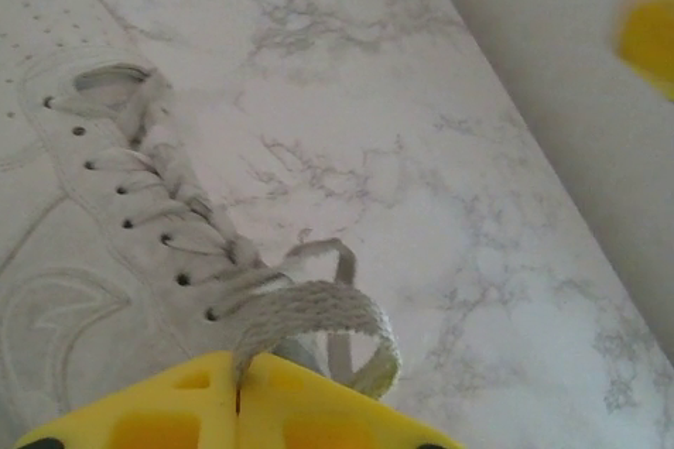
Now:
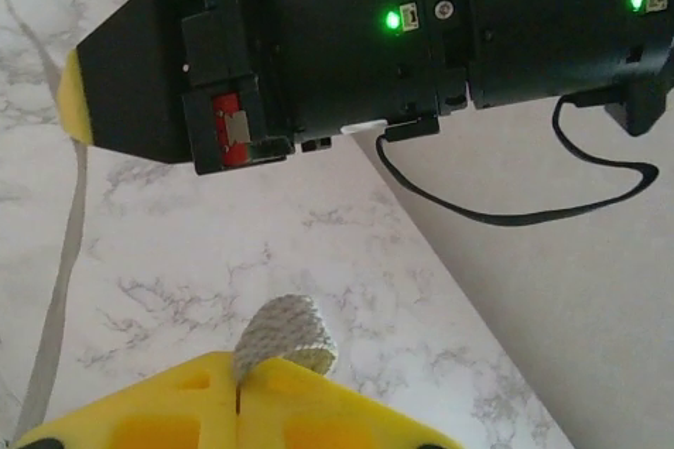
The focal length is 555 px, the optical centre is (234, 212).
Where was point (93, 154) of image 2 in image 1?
[239, 15]
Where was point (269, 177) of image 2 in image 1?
[402, 74]
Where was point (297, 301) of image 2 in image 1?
moved
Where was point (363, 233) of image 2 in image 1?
[492, 148]
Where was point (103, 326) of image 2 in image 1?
[246, 173]
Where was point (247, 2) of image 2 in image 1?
out of view
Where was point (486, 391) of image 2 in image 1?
[609, 328]
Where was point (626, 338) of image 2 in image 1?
out of view
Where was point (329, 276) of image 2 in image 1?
[458, 180]
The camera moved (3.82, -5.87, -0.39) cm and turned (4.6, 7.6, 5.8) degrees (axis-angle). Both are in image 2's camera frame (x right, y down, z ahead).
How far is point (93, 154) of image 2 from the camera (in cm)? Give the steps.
Match in image 1: (239, 15)
Lens distortion: small
Without the rotation = (239, 15) rotated by (-4.6, -7.6, -5.8) degrees = (148, 66)
Parallax in y = 66 - 154 = -88 px
Pixels from centre = 66 - 212 = -146 px
Depth = (focal length * move down - pixels from centre * move ahead) / parallax = (555 * (-5.87) - (-146) * (-0.39)) / (-88) = (-3257.85 - 56.94) / (-88) = -3314.79 / (-88) = 37.7 cm
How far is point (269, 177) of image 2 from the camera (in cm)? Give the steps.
Match in image 1: (402, 74)
Lens distortion: small
Without the rotation = (402, 74) rotated by (-4.6, -7.6, -5.8) degrees = (310, 112)
Parallax in y = 112 - 177 = -65 px
Pixels from centre = 112 - 212 = -100 px
Depth = (focal length * move down - pixels from centre * move ahead) / parallax = (555 * (-5.87) - (-100) * (-0.39)) / (-65) = (-3257.85 - 39) / (-65) = -3296.85 / (-65) = 50.7 cm
